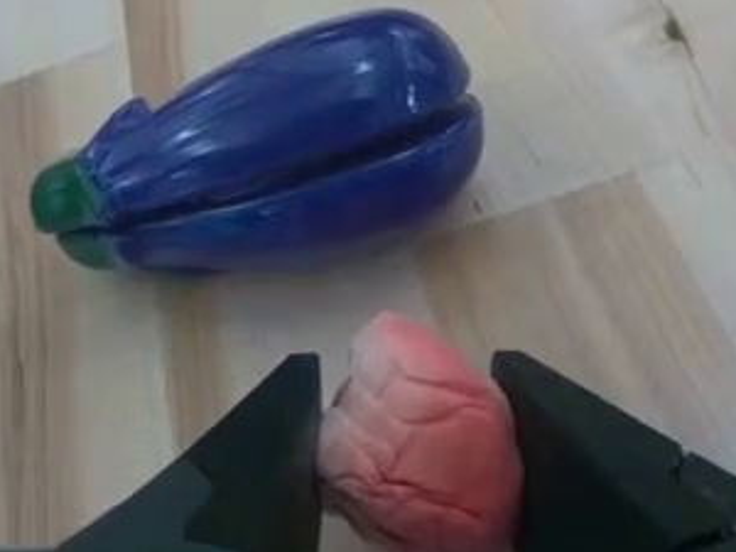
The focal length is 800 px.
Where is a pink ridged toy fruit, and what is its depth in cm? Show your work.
Position in the image: (418, 452)
Opposite edges: (329, 412), (519, 486)
Apparent size = √((519 - 329)² + (486 - 412)²) = 204 px
Actual size ≈ 2.3 cm
Depth = focal length · actual size / apparent size = 800 · 2.3 / 204 = 9.0 cm
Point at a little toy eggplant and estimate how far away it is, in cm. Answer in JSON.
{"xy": [310, 150], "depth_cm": 11.2}
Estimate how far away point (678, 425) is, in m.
0.10
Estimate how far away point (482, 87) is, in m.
0.14
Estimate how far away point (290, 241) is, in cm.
11.9
